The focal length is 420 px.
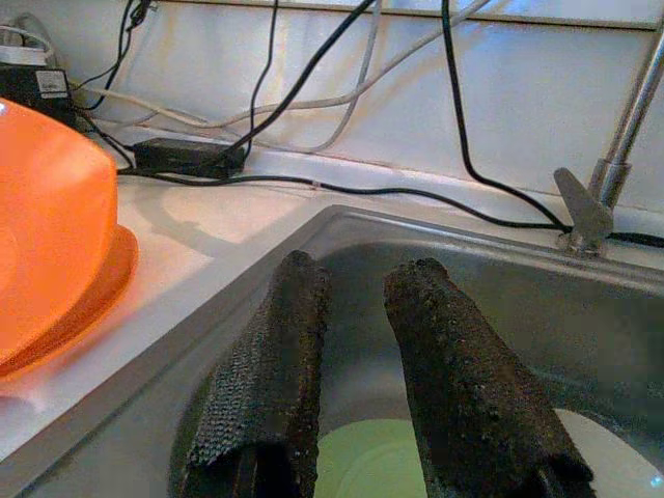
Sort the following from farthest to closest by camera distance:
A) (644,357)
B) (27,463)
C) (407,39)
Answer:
(407,39) → (644,357) → (27,463)

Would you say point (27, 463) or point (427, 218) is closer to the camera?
point (27, 463)

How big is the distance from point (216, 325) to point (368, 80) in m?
0.305

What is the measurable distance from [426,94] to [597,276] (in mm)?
245

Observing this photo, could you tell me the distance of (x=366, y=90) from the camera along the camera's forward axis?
45.8cm

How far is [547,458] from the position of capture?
0.053 metres

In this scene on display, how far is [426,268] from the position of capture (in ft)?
0.322

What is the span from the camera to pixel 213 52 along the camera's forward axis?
1.678 ft

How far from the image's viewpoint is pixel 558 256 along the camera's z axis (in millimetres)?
383

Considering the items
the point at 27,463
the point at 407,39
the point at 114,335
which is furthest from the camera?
the point at 407,39

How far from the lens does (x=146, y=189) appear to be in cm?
46.3

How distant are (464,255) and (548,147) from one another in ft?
0.506

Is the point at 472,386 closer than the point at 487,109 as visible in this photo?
Yes

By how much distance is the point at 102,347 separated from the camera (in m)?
0.225

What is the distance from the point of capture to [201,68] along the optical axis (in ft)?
1.724

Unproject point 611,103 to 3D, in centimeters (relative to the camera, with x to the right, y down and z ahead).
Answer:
(27.2, -13.7, 39.2)

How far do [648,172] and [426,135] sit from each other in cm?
22.3

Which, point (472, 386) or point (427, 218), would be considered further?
point (427, 218)

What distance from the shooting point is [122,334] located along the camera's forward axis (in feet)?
0.778

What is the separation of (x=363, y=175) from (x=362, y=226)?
0.342ft

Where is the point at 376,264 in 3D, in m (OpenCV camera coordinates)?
(0.045, 0.018, 0.396)

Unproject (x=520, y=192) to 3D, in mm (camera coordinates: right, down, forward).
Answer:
(193, -53, 414)

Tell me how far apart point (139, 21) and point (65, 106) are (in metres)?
0.201
